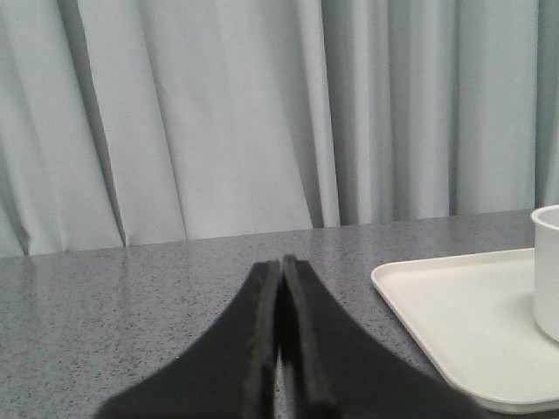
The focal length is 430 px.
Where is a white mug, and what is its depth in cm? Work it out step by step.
Location: (544, 217)
Endpoints: (545, 207), (545, 332)
Size in pixels = 332 - 207 = 125 px
Actual size: about 9.3 cm
Depth = focal length * actual size / size in pixels = 430 * 9.3 / 125 = 32.0 cm
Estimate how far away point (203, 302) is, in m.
0.428
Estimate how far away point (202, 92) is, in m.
0.613
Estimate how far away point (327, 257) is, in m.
0.523
